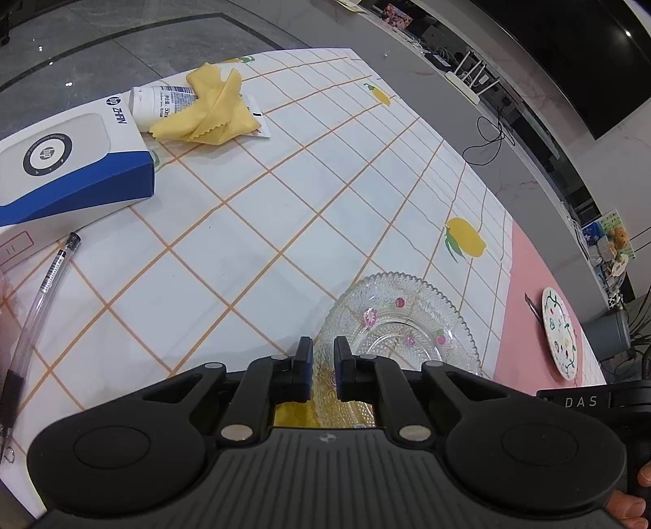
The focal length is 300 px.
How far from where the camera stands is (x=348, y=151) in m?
0.266

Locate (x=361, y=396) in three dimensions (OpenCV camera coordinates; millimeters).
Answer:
(13, 44, 102)

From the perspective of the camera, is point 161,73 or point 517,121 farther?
point 517,121

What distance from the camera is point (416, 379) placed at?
0.096 meters

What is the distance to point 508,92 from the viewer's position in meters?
1.081

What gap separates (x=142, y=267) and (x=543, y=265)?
0.541 meters

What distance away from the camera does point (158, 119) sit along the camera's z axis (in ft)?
0.509

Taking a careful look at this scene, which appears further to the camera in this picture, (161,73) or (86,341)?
(161,73)

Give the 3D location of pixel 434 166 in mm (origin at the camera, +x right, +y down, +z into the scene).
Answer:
(132, -129, 338)

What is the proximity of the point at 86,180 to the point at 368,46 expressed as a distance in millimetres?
1409

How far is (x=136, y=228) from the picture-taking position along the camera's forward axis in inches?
5.80

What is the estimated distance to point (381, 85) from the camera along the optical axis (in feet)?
1.263

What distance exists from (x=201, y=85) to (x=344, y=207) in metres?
0.145

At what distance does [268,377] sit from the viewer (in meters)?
0.089

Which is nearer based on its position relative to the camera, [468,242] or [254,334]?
[254,334]

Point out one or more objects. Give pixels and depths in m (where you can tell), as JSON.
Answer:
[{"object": "yellow cloth", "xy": [212, 110], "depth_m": 0.169}, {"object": "clear glass plate", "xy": [403, 322]}, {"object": "clear pen", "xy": [37, 301]}, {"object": "white bottle", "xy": [159, 106], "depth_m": 0.156}]

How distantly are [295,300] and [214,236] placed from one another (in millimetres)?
61

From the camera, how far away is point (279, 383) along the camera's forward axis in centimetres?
9.6
